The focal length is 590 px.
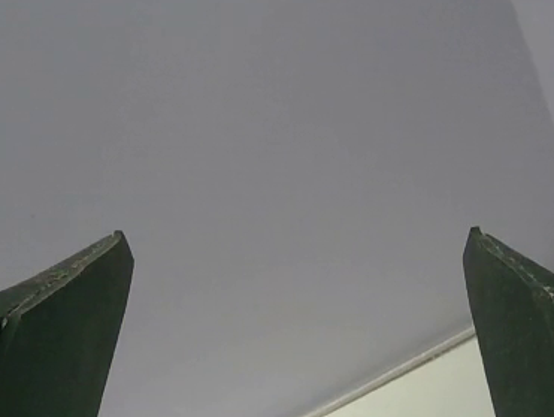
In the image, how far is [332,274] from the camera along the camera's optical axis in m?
0.822

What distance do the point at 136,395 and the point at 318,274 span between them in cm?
32.0

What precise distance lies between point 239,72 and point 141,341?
0.401 m

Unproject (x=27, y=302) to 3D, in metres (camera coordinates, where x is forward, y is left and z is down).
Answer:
(0.106, 0.043, 0.016)

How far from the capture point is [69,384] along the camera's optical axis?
0.119 meters

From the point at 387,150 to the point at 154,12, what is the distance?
325 millimetres

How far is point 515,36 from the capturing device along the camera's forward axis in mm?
689

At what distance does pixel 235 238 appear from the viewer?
2.529 ft

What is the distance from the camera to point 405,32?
667 mm

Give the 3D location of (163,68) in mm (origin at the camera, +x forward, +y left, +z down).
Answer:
(650, 125, -156)

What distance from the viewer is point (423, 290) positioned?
86.1cm

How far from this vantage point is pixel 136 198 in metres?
0.723

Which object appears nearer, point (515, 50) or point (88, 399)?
point (88, 399)

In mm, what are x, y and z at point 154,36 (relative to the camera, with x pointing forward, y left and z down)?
(632, 131, -185)

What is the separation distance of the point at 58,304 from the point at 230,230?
65.1cm

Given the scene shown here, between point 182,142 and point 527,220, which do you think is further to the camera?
point 527,220

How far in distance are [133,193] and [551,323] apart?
0.662 meters

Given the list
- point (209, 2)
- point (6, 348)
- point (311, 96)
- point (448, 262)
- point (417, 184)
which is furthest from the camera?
point (448, 262)

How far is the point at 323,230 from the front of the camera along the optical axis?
30.89 inches

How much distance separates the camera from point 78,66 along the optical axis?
63.6cm

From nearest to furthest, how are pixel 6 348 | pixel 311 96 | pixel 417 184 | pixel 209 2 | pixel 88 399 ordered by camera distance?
pixel 6 348 < pixel 88 399 < pixel 209 2 < pixel 311 96 < pixel 417 184

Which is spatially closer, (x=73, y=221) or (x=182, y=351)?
(x=73, y=221)

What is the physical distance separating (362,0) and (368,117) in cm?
14.1
